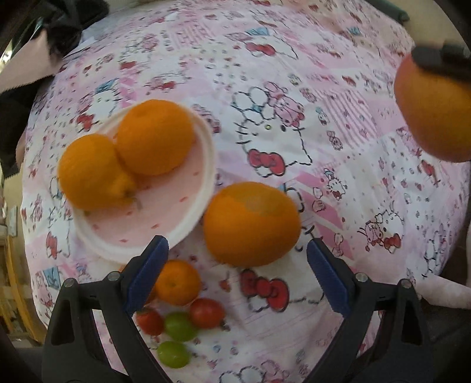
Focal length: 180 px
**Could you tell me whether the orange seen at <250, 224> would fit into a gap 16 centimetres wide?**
Yes

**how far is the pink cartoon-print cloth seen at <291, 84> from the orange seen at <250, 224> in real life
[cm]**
Approximately 21.5 centimetres

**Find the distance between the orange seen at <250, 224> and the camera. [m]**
Approximately 0.123 metres

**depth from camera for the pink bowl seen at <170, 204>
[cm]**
Approximately 18.5 centimetres

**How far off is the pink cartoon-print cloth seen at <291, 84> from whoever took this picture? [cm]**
Approximately 22.4 centimetres

